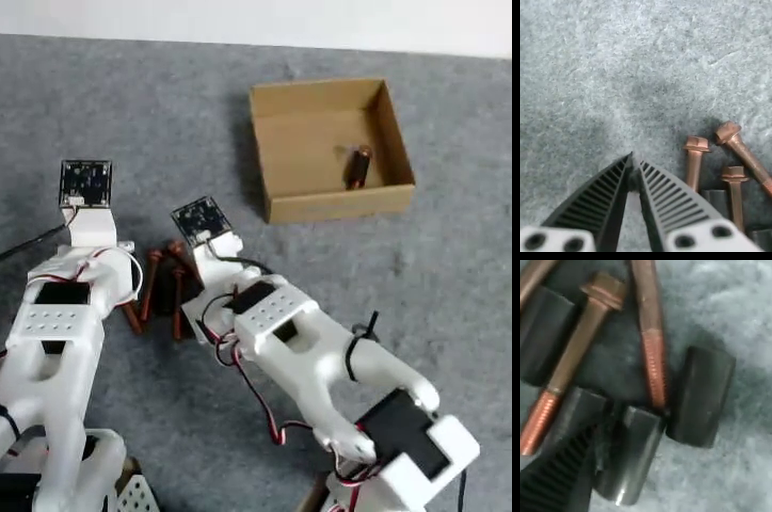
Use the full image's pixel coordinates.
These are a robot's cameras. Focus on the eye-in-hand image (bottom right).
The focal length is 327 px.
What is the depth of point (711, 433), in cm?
11.4
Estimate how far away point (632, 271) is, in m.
0.120
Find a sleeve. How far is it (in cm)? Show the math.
Pixel: (630, 455)
Edge pixels: (611, 500), (645, 410)
Size in pixels = sqrt((645 - 611)^2 + (500 - 410)^2) = 96 px
Physical size: about 3.4 cm
Depth = focal length * physical size / size in pixels = 327 * 3.4 / 96 = 11.6 cm
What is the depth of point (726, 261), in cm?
12.4
